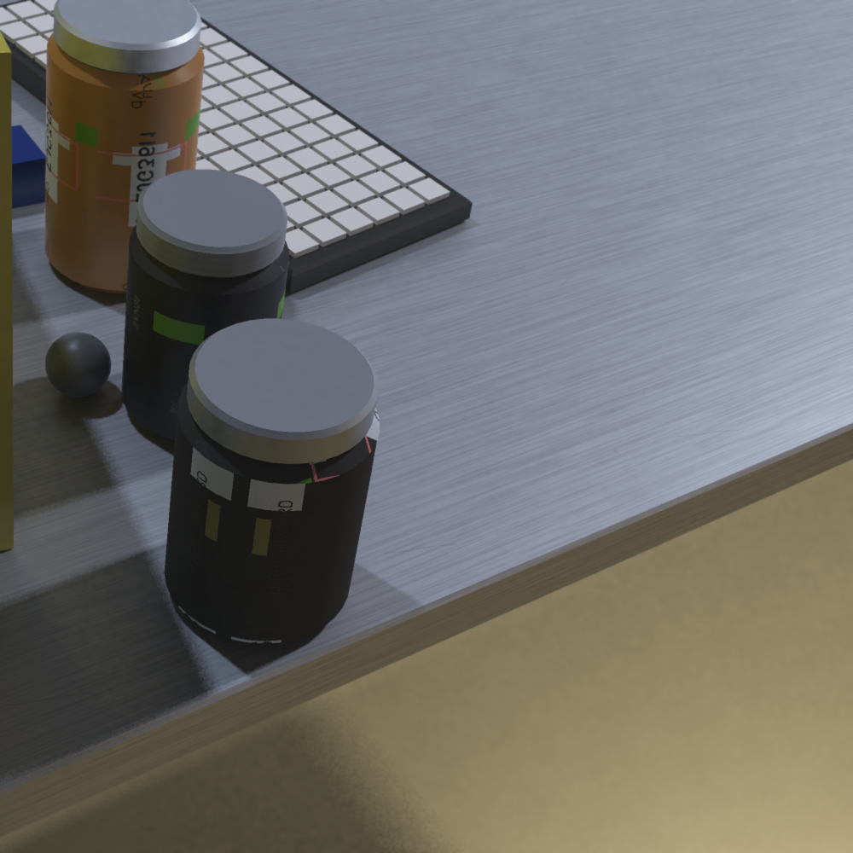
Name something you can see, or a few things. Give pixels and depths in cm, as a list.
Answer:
- ball (78,364): 70.1 cm

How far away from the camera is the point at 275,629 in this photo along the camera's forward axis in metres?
0.616

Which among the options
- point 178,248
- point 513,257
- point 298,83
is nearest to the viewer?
point 178,248

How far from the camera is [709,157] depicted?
0.981 metres

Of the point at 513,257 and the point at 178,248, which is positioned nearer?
the point at 178,248

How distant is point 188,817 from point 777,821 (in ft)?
1.872

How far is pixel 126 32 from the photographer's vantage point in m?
0.703

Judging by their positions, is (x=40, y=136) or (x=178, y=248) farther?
(x=40, y=136)

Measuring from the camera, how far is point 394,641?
65.7cm

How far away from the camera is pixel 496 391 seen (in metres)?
0.773

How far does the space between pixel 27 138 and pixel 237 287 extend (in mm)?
233

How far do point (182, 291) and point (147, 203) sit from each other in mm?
40

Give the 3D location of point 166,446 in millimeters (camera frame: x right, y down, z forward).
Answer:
(-114, 9, 705)

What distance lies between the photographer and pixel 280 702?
2.077ft

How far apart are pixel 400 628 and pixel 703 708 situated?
1.079 metres

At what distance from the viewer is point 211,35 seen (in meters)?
0.961

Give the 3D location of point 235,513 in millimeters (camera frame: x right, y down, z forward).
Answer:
(-69, 31, 578)

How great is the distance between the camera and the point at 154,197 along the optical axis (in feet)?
2.165
